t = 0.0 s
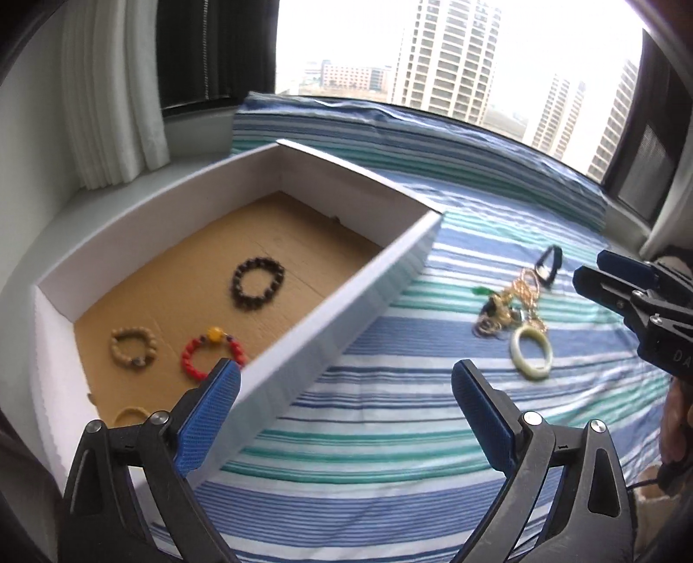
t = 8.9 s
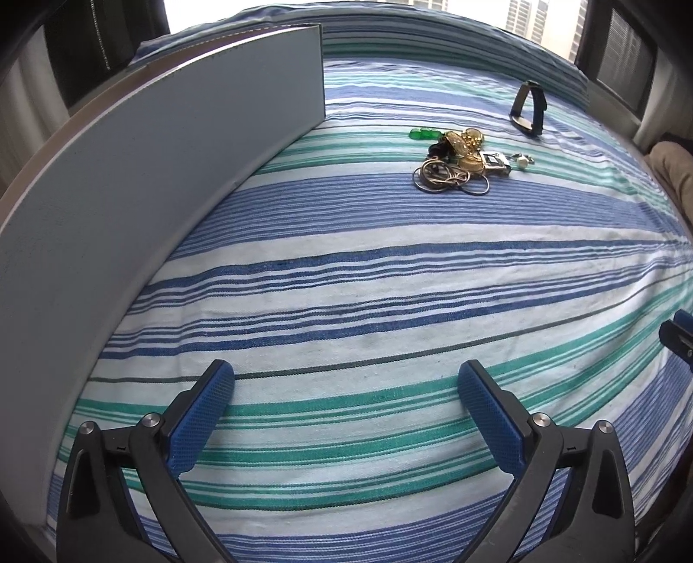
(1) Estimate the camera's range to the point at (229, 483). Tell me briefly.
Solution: 8.6 cm, roughly.
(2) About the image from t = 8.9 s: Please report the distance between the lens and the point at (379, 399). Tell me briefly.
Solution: 10.6 cm from the camera.
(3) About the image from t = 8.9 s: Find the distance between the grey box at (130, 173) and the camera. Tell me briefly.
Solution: 9.3 cm, roughly.
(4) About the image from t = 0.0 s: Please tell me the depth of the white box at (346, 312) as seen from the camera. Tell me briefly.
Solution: The white box at (346, 312) sits about 20.7 cm away.
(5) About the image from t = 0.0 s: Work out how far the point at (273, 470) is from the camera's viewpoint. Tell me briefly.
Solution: The depth is 19.5 cm.
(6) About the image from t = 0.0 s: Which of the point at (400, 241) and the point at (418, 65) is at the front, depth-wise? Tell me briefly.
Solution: The point at (400, 241) is the nearer one.
